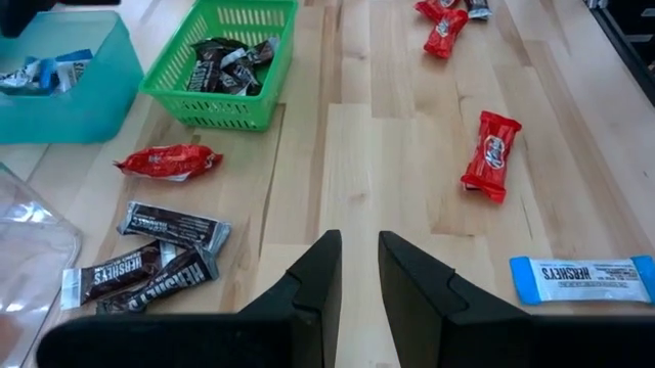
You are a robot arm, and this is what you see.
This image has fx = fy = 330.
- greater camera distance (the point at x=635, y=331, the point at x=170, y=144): the point at x=170, y=144
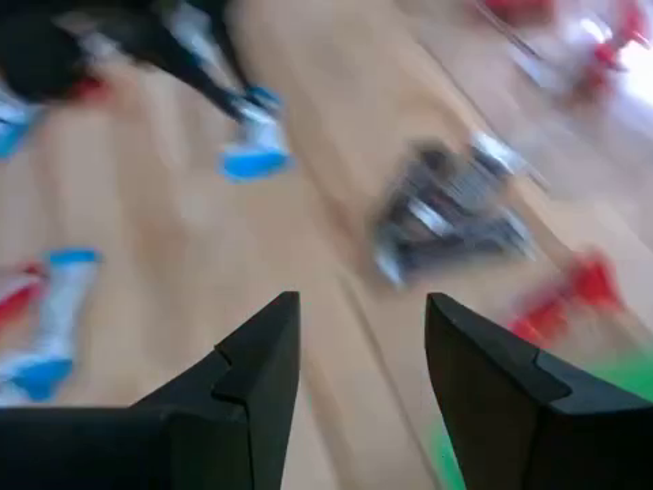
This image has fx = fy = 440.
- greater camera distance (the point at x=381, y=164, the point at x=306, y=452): the point at x=381, y=164
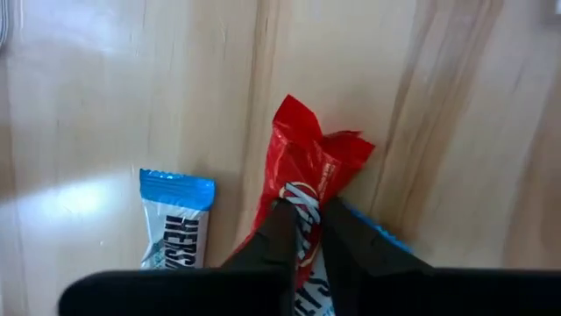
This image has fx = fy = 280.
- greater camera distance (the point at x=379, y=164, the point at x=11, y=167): the point at x=11, y=167
